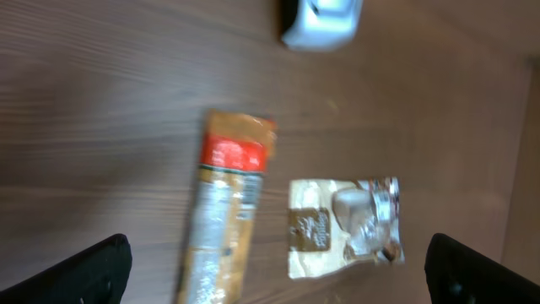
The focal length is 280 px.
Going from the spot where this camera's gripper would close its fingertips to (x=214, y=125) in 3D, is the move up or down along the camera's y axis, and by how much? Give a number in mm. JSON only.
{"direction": "up", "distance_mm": 68}

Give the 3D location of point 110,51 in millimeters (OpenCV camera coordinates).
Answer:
(-176, -111, 297)

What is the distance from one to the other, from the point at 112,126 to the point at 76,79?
0.190ft

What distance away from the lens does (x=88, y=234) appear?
0.999 feet

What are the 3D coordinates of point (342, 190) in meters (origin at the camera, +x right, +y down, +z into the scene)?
(0.123, 0.065, 0.473)

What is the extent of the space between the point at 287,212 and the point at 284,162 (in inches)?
3.11

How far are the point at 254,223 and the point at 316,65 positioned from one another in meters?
0.258

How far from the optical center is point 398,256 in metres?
0.515

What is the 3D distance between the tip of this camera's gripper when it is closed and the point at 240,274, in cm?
30.8

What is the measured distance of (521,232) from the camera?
2.752 ft

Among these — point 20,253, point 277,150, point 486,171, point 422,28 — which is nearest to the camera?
point 20,253

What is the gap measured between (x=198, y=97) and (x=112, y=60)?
0.329 ft

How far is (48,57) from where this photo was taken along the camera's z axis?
27.2cm

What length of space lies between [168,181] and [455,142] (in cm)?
62.4

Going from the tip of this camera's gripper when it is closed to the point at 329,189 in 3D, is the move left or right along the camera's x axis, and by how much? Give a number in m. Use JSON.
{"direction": "right", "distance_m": 0.098}

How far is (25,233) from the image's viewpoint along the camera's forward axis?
0.278 m

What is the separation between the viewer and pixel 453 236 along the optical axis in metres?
0.667

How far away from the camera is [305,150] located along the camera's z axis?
0.431 metres

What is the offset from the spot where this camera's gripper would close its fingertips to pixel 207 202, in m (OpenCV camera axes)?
(-0.077, 0.027, 0.242)

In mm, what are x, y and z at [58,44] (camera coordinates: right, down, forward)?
(-216, -110, 275)

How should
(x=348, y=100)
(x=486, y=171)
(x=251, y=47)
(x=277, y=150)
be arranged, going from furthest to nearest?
(x=486, y=171) → (x=348, y=100) → (x=277, y=150) → (x=251, y=47)

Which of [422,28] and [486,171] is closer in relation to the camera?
[422,28]

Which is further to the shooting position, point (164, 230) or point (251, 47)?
point (251, 47)

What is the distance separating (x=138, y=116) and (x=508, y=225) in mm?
1021

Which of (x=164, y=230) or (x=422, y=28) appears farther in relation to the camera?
(x=422, y=28)

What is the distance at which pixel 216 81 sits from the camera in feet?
1.162

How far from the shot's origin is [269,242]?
0.418 meters
